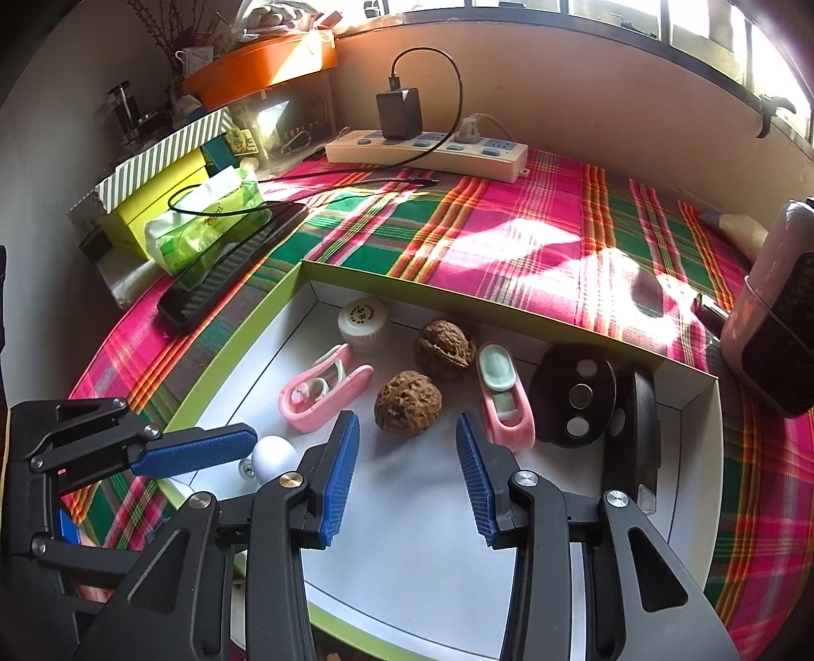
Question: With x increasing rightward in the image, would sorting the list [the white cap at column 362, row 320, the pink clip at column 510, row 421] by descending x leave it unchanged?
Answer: no

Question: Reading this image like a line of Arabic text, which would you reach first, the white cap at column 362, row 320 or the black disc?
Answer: the black disc

